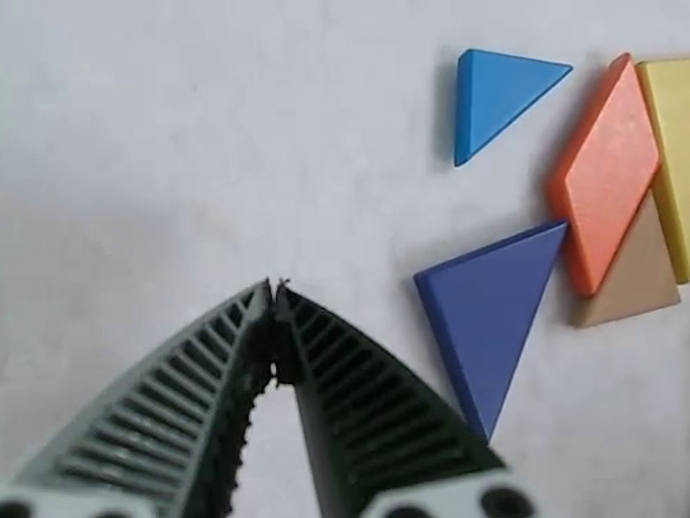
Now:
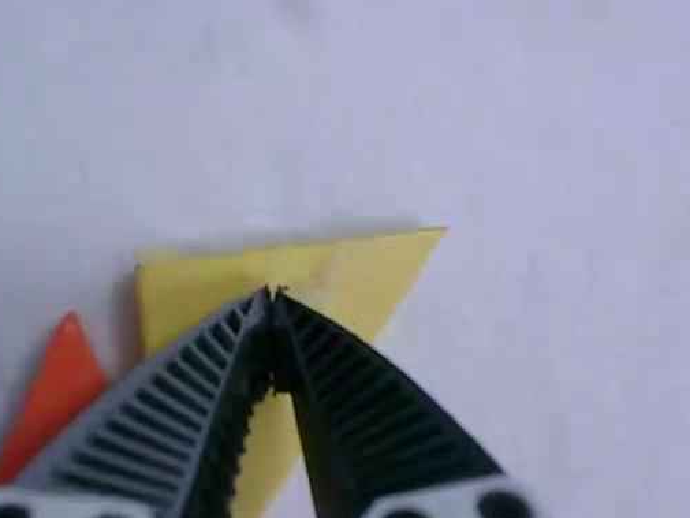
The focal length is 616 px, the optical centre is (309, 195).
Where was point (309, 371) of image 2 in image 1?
on the gripper
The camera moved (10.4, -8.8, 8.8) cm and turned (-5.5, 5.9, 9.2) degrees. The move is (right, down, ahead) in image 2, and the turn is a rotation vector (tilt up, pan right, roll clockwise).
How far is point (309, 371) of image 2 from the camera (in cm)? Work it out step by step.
Same point in image 1: it moves with the camera, so can't triangulate
Depth by eye ≈ 10.2 cm
